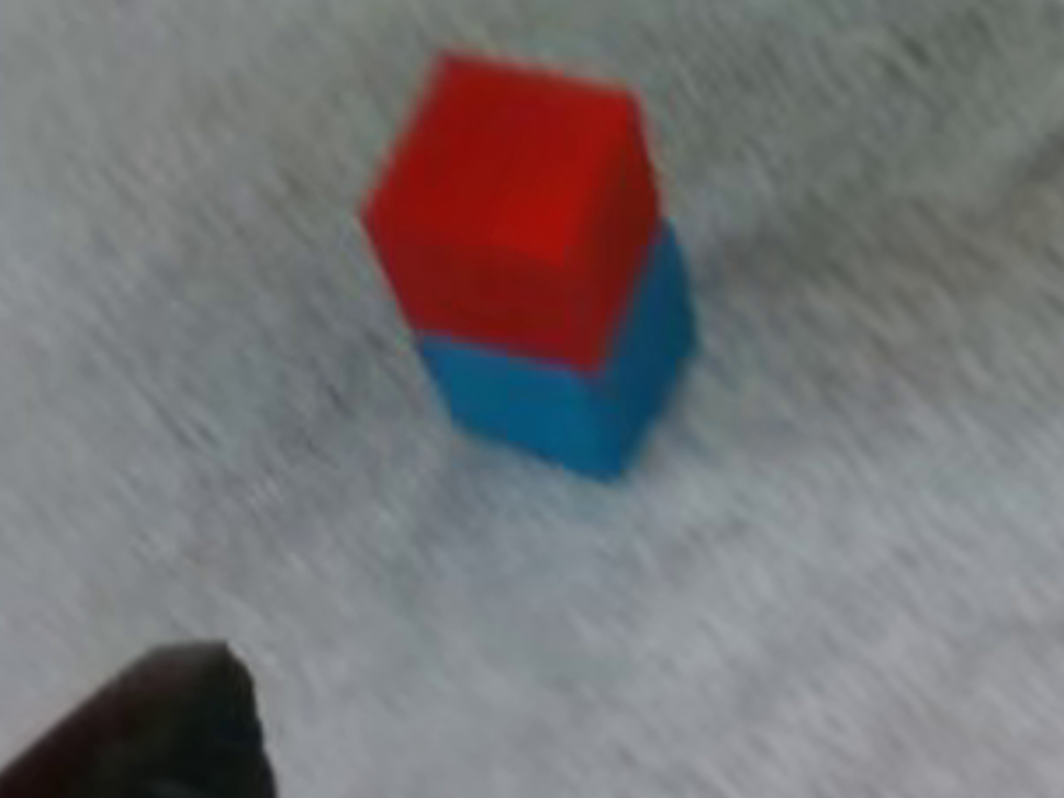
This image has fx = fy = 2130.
* **gripper opening for the red cube:** 2.1 inches
* **viewer distance to the red cube:** 14.9 inches
